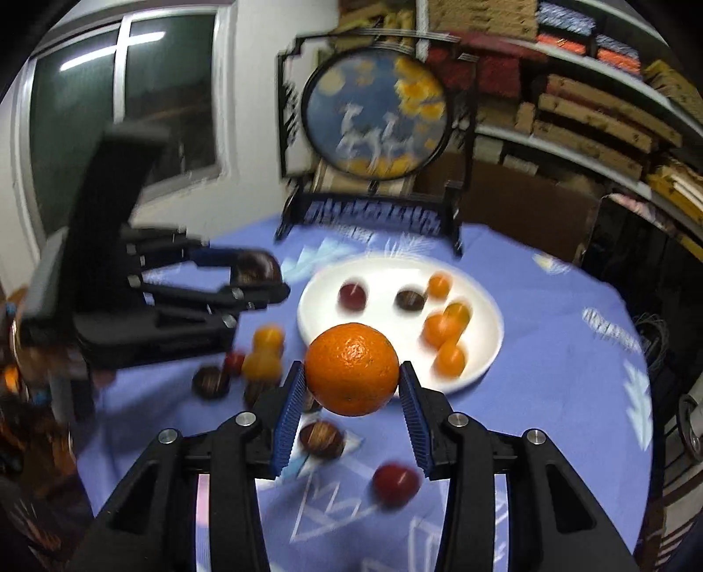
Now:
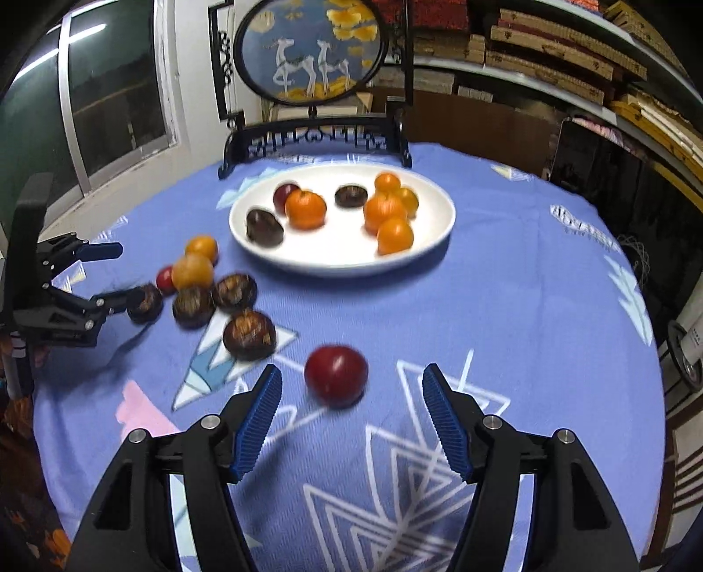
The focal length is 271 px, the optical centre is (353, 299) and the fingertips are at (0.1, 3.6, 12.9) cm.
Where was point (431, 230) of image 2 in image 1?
[480, 352]
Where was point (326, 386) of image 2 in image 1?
[389, 492]
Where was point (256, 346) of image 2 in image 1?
[330, 452]
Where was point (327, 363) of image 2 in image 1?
[393, 478]
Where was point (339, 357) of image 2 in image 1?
[403, 474]
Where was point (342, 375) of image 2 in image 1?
[402, 486]
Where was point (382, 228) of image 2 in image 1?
[439, 351]
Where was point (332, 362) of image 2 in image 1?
[397, 478]
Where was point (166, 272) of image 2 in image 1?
[235, 357]
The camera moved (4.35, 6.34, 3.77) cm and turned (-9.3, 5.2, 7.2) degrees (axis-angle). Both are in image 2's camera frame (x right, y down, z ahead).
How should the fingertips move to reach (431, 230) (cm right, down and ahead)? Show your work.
Match in image 1: (480, 352)
Lens distortion: too large to triangulate
Depth ~ 27.1 cm
Right of the camera ~ 8.2 cm
Down from the camera ~ -7.2 cm
Offset = (right, down, depth) - fingertips = (8.2, -7.2, 27.1) - (0.1, 3.6, 12.9) = (8.1, -10.8, 14.2) cm
Between the fingers? no
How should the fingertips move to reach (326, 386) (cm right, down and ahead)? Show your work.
Match in image 1: (389, 492)
Lens distortion: too large to triangulate
Depth ~ 14.5 cm
Right of the camera ~ -1.5 cm
Down from the camera ~ 4.8 cm
Offset = (right, down, depth) - fingertips = (-1.5, 4.8, 14.5) - (0.1, 3.6, 12.9) = (-1.6, 1.2, 1.6) cm
Between the fingers? maybe
